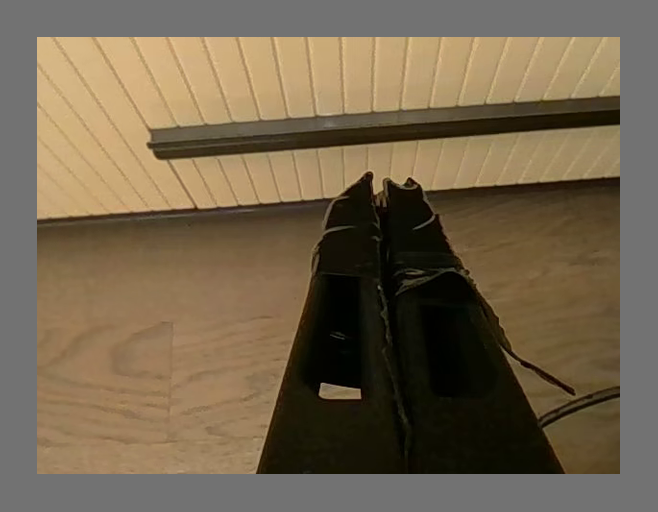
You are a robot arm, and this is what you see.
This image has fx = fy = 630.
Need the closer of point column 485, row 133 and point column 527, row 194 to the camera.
Point column 485, row 133
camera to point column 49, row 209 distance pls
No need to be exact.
24 inches
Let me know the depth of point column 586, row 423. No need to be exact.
25 inches
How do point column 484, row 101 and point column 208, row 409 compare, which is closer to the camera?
Point column 484, row 101
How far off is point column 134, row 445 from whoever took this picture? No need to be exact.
26 inches
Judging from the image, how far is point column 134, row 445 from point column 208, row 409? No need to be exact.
3 inches
